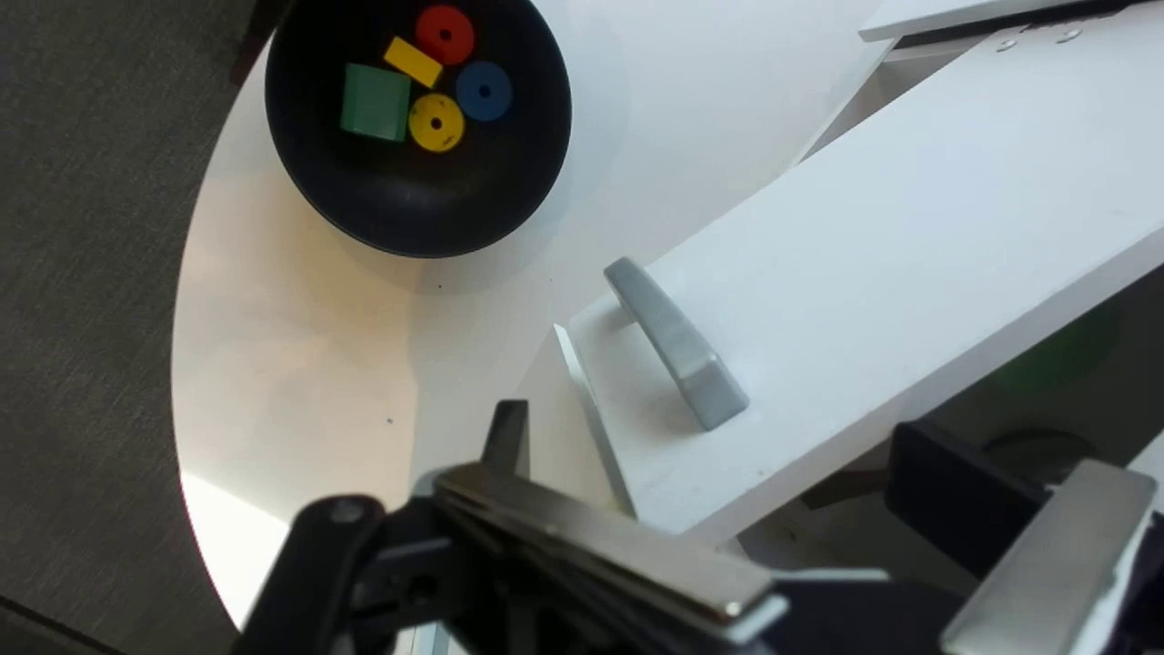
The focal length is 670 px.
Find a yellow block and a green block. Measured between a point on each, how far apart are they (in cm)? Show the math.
Yellow block: pixel (413, 62), depth: about 39.9 cm
Green block: pixel (375, 103), depth: about 40.2 cm
Difference across the image: about 3.3 cm
Depth difference = 40.2 - 39.9 = 0.3 cm
Total distance = sqrt(difference across the image^2 + depth difference^2) = sqrt(3.3^2 + 0.3^2) = 3.3 cm
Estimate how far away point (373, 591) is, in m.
0.11
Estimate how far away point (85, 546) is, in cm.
127.7
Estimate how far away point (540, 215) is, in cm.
47.6
